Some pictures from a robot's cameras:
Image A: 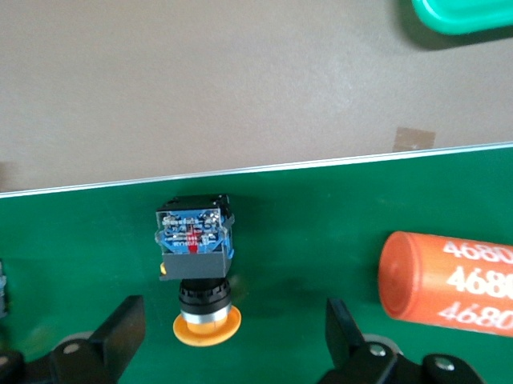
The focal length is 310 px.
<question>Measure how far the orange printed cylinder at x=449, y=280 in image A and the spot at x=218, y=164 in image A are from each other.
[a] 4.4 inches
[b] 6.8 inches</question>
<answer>[b]</answer>
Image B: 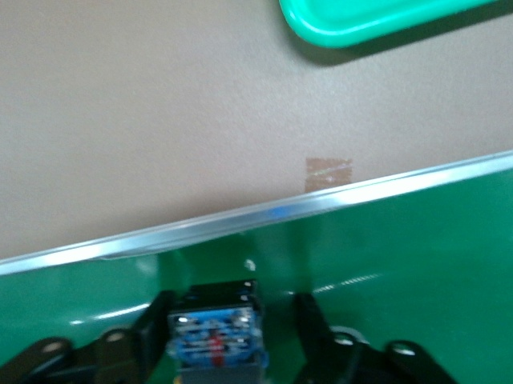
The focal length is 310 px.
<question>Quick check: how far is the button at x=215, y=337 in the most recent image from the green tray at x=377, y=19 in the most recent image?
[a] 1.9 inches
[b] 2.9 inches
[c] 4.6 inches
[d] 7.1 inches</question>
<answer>[d]</answer>
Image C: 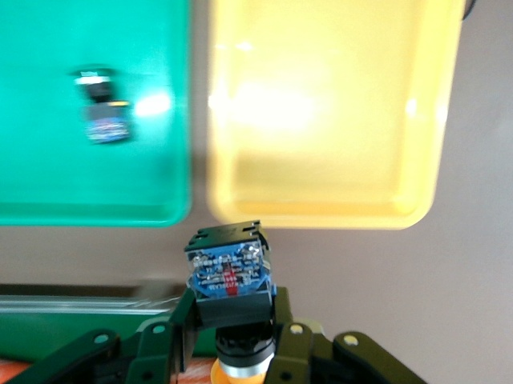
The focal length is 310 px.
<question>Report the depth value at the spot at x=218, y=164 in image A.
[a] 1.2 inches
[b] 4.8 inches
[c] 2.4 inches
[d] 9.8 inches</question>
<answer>[d]</answer>
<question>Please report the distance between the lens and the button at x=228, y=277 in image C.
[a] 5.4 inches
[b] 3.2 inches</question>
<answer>[a]</answer>
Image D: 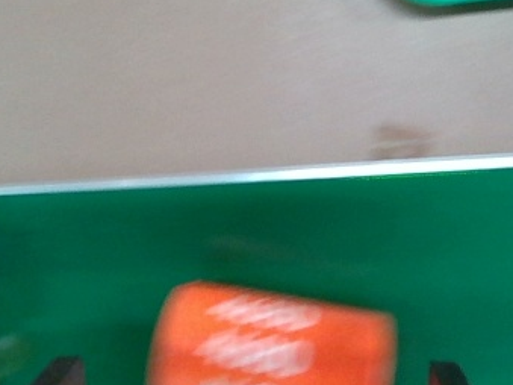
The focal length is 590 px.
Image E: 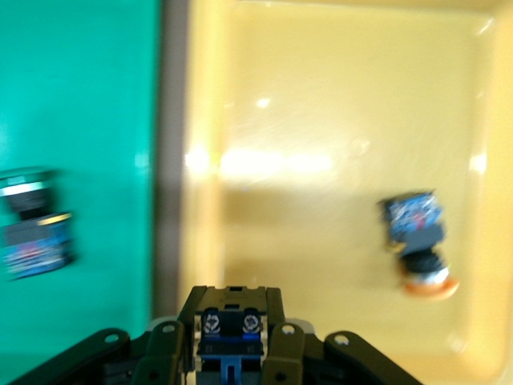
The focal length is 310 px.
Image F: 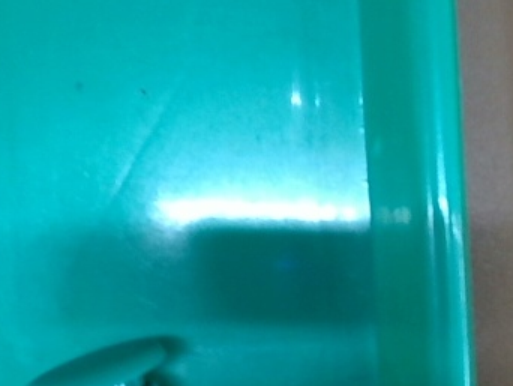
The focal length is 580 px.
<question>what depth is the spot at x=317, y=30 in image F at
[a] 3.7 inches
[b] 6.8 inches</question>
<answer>[b]</answer>
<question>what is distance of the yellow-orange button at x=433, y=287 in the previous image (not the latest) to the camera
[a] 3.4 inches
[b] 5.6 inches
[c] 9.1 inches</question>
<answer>[c]</answer>
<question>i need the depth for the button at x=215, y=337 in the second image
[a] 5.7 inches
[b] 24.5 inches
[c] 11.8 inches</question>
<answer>[a]</answer>
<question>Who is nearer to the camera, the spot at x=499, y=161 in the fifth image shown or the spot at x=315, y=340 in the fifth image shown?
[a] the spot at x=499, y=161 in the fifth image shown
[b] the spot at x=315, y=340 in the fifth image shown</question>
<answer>[b]</answer>
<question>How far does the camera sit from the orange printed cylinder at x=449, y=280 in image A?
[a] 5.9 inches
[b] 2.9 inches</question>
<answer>[a]</answer>
